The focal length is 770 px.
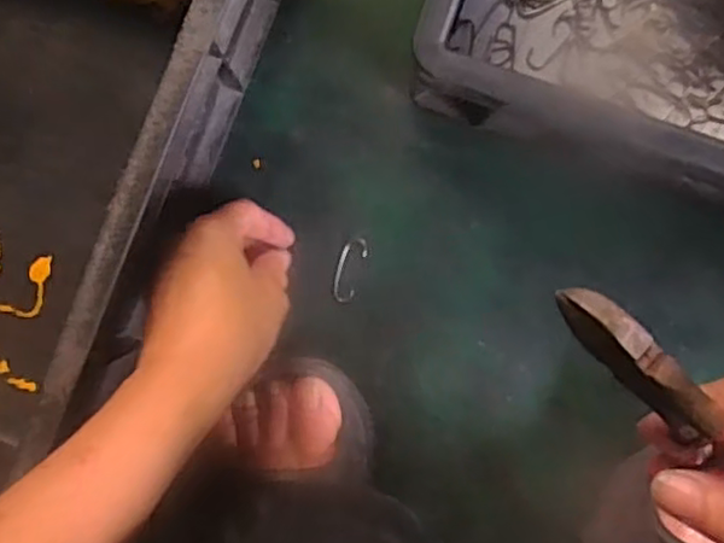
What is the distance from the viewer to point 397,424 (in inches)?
17.00

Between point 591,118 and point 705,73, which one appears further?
point 705,73

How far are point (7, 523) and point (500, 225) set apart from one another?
28.0 cm

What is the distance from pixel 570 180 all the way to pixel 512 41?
0.267ft

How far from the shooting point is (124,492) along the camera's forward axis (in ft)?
0.896

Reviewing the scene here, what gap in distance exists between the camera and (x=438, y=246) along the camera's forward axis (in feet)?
1.404

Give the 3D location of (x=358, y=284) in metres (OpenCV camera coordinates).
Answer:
(-0.002, 0.007, 0.431)

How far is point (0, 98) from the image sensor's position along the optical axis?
0.429 meters

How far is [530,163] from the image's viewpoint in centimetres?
41.7

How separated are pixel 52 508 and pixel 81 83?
256 millimetres

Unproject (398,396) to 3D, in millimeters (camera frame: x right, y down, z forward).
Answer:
(21, 70, 432)

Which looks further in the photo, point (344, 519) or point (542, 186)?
point (542, 186)

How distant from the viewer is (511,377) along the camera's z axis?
43.3 cm

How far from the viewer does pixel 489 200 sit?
1.386 ft

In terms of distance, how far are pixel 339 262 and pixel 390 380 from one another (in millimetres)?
72

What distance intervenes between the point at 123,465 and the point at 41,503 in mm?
30

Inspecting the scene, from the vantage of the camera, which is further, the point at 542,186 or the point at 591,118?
the point at 542,186

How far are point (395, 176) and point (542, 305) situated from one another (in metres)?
0.108

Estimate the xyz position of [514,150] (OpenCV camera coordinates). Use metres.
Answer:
(0.082, -0.065, 0.416)

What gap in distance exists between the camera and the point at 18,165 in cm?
42.9

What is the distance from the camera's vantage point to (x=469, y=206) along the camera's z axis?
424 mm
